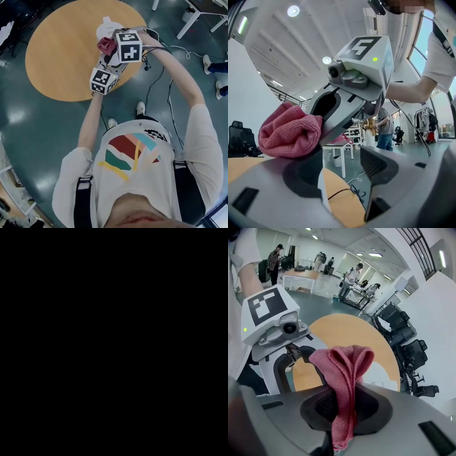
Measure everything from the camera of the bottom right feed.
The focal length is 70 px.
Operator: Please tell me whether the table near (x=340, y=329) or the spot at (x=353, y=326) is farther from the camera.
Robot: the spot at (x=353, y=326)
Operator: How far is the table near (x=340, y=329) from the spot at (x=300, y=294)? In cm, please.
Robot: 219.7 centimetres
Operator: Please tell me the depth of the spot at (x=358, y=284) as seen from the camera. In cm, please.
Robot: 574.9 centimetres
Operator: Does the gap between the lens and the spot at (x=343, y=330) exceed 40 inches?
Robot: nope
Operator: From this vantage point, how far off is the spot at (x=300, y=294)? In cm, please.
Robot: 179.1 centimetres
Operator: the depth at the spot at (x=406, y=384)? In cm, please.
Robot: 171.2 centimetres
